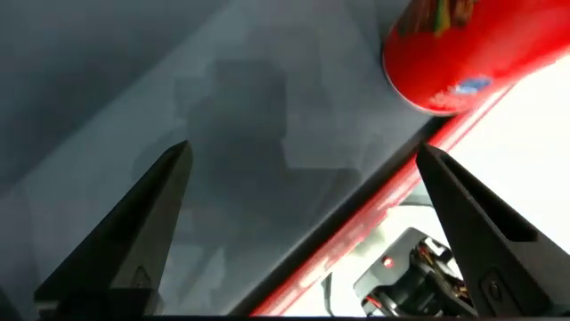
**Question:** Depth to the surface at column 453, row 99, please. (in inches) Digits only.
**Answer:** 6.0

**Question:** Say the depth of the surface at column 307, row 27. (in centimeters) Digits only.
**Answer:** 18.3

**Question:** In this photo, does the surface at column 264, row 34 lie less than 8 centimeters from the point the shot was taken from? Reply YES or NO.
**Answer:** NO.

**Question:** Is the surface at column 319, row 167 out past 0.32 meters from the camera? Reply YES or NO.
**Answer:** NO.

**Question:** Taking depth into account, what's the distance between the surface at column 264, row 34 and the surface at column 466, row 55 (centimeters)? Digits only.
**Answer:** 11.4

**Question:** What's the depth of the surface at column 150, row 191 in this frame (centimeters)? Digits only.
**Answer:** 9.6

